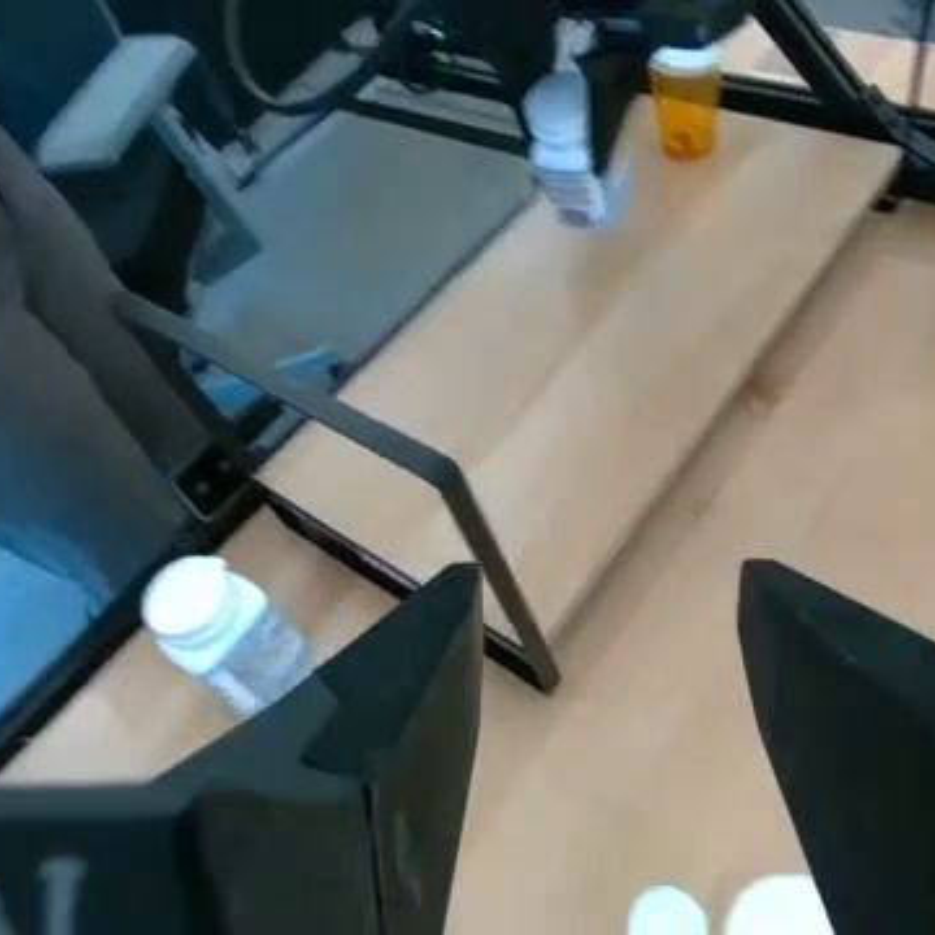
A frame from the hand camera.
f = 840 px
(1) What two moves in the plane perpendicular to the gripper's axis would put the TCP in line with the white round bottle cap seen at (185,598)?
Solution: Left: 17.3 centimeters, down: 13.5 centimeters
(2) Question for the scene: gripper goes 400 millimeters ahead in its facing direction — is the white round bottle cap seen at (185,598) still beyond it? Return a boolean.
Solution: False
